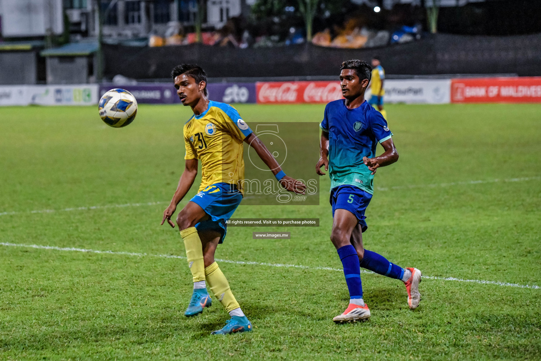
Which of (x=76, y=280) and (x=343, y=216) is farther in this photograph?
(x=76, y=280)

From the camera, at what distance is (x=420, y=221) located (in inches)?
592

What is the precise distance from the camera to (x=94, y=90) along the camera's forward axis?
65.2m

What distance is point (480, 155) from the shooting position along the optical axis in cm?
2612

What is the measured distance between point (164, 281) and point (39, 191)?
31.8 feet

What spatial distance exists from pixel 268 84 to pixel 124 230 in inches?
1881

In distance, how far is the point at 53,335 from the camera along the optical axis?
8.05 m

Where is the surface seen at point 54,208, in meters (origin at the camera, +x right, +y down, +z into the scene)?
(-3.01, 0.39, 17.20)

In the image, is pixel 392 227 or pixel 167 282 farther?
pixel 392 227

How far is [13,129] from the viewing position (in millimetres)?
40937

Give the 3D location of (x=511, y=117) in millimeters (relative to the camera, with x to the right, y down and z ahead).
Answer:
(8046, -2098, 41281)

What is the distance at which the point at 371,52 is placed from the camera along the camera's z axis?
66.4 m

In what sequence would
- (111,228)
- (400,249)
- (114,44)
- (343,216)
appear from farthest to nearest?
(114,44)
(111,228)
(400,249)
(343,216)

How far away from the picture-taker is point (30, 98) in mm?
67250

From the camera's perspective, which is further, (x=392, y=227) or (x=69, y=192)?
(x=69, y=192)

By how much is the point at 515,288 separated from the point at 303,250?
3.26m

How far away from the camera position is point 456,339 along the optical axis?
777cm

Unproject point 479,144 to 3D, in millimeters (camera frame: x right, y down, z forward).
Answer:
(5001, -855, 29594)

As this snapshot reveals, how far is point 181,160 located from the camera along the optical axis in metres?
26.6

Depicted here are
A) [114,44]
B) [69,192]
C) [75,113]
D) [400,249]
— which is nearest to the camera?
[400,249]

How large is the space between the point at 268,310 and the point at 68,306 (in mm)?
1514

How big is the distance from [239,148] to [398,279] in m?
1.59

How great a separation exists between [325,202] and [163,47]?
57.3 meters
